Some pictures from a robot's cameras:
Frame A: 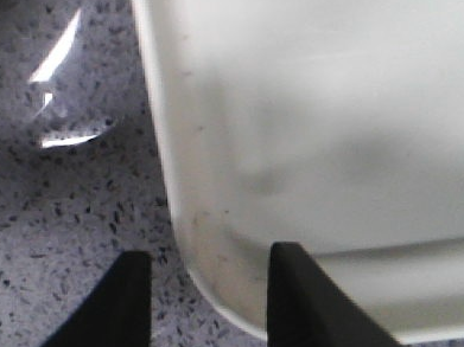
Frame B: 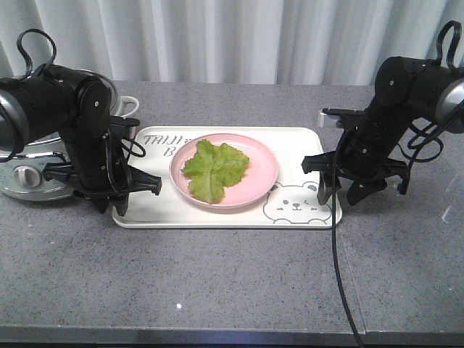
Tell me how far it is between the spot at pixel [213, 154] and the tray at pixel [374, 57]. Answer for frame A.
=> ~41 millimetres
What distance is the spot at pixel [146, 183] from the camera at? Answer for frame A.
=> ~139 millimetres
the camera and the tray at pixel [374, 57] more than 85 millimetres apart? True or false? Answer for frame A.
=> true
